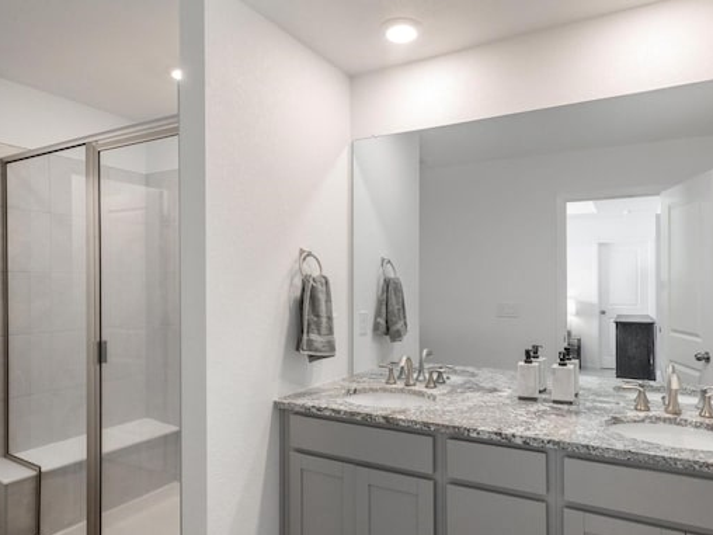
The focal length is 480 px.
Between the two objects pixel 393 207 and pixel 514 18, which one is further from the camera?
pixel 393 207

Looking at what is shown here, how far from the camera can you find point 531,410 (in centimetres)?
175

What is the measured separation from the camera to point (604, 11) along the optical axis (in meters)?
1.85

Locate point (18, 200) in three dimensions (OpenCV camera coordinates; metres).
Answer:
(-1.76, -0.35, 2.64)

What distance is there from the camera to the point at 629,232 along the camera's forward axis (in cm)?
189

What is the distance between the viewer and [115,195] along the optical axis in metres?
2.30

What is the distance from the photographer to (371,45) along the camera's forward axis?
2.20m

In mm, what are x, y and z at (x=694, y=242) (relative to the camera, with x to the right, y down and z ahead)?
(1314, -98, 1777)

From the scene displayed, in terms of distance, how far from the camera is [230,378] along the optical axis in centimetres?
184

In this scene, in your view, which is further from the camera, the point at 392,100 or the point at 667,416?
the point at 392,100

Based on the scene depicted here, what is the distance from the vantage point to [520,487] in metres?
1.52

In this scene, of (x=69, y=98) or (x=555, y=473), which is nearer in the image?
(x=555, y=473)

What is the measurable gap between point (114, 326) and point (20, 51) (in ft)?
4.34

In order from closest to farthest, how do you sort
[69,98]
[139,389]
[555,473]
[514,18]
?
[555,473]
[514,18]
[139,389]
[69,98]

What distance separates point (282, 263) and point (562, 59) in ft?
4.83

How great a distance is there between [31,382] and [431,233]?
2.20 meters

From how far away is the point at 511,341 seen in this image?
2137mm

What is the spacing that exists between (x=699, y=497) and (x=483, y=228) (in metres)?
1.29

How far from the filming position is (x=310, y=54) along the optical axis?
226 cm

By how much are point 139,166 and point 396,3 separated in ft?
4.29

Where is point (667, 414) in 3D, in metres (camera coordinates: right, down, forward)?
(1.10, 0.52, 1.62)

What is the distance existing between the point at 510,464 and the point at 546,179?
1.21 meters

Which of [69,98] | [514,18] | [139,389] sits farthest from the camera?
[69,98]
